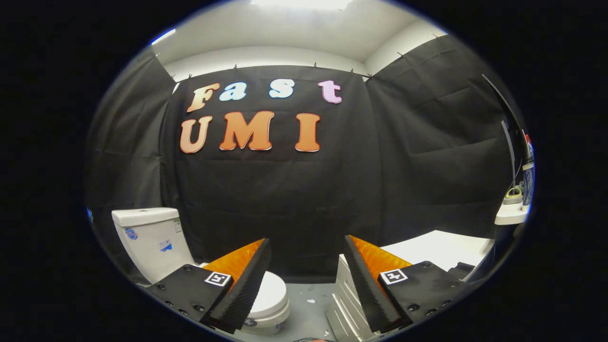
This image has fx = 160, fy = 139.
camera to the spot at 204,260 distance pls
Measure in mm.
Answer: 1047
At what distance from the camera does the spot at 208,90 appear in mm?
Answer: 1091
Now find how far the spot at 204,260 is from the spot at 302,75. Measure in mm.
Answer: 2291
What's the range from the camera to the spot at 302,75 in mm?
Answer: 1208
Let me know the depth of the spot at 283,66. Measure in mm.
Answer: 1204
